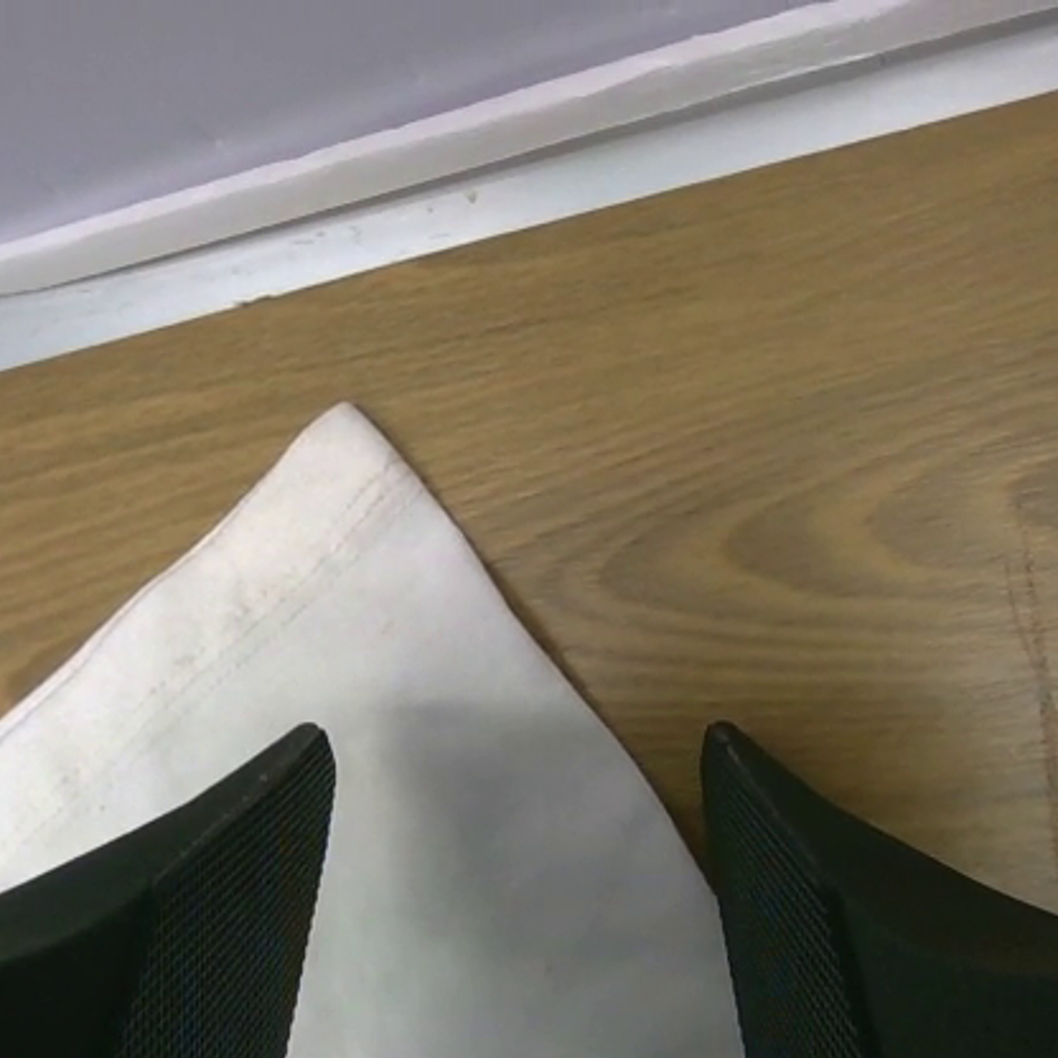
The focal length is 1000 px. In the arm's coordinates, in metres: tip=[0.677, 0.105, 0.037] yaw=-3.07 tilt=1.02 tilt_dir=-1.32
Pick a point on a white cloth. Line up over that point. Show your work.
White cloth: pixel (512, 1041)
Going straight down, the gripper lands at: (535, 747)
Gap right in the image ≈ -0.005 m
Gap up in the image ≈ -0.047 m
Image right, in the arm's axes = (cos(yaw), sin(yaw)) = (cos(-3.07), sin(-3.07)) = (-0.997, -0.072)
Image up, in the arm's axes = (-sin(yaw), cos(yaw)) = (0.072, -0.997)
Move = gap right × image right + gap up × image up = -0.005 × (-0.997, -0.072) + (-0.047) × (0.072, -0.997) = (0.002, 0.047) m
Goal = tip + move = (0.677, 0.105) + (0.002, 0.047) = (0.679, 0.152) m
Length of the move = √(0.002² + 0.047²) = 0.047 m
Lined up already (within 0.02 m)? 0.047 ≥ 0.02, so no
